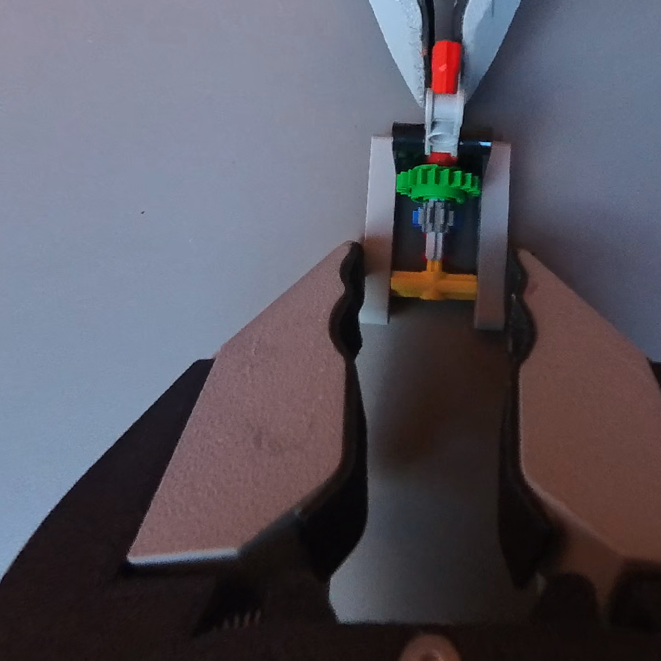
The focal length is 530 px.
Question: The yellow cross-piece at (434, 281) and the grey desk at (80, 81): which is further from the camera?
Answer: Comparing the grey desk at (80, 81) and the yellow cross-piece at (434, 281), the more distant object is the grey desk.

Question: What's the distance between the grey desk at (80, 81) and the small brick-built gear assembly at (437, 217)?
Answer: Going straight from the grey desk at (80, 81) to the small brick-built gear assembly at (437, 217) covers 11.9 centimeters.

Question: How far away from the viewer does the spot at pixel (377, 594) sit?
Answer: The spot at pixel (377, 594) is at a depth of 14.2 centimeters.

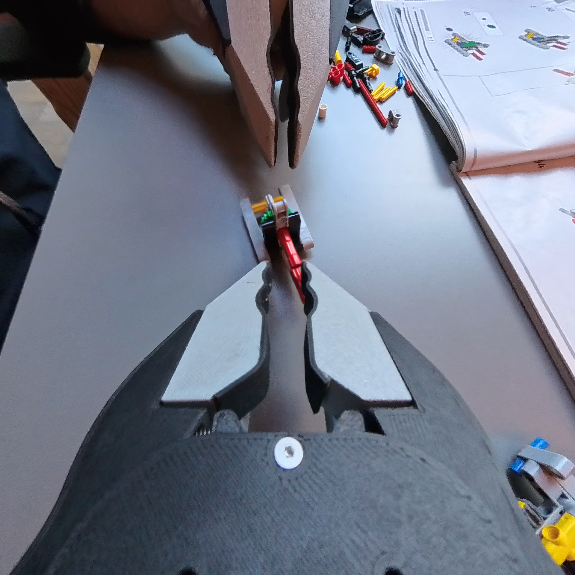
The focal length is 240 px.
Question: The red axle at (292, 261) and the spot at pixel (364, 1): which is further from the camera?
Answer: Comparing the spot at pixel (364, 1) and the red axle at (292, 261), the more distant object is the spot at pixel (364, 1).

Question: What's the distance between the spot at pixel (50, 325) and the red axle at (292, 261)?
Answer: Going straight from the spot at pixel (50, 325) to the red axle at (292, 261) covers 16.5 centimeters.

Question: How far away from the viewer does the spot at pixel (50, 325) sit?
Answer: The spot at pixel (50, 325) is at a depth of 15.9 centimeters.

